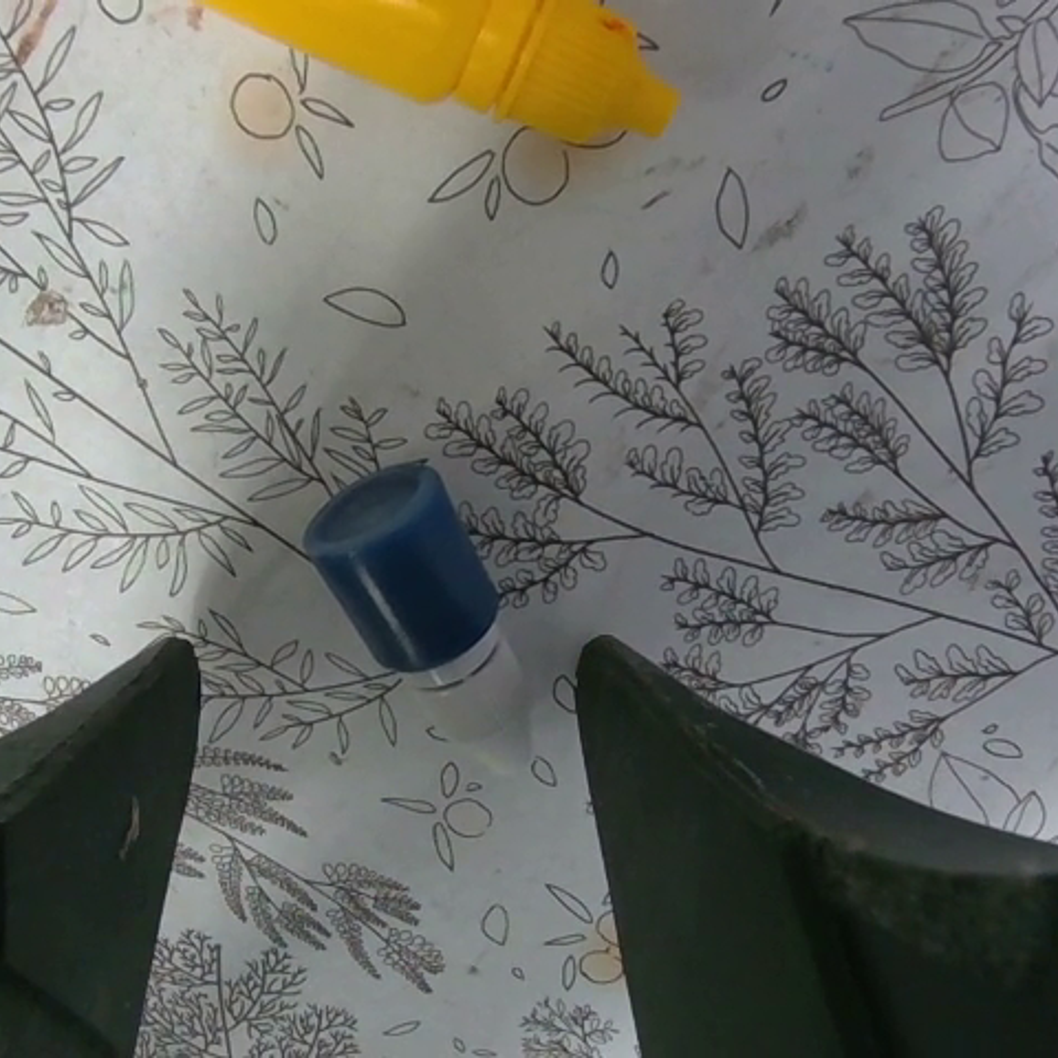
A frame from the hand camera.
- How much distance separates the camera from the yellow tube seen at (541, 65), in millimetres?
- Approx. 107 millimetres
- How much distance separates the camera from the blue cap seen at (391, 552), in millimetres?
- Approx. 127 millimetres
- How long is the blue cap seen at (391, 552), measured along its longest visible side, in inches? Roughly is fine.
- Approx. 1 inch
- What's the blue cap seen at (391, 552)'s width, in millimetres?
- Approx. 20 millimetres
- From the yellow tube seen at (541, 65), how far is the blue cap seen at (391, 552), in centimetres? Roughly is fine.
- Approx. 6 centimetres
